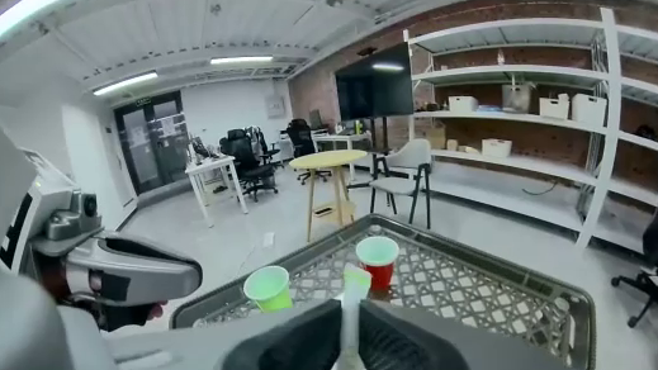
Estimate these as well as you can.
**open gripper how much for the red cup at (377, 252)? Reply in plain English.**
In reality, the red cup at (377, 252) is 5.4 cm wide.

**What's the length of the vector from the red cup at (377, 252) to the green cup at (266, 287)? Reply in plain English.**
The 3D distance between the red cup at (377, 252) and the green cup at (266, 287) comes to 20.8 cm.

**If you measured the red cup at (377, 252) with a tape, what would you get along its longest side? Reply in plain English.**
Along its longest axis, the red cup at (377, 252) measures 10.0 cm.

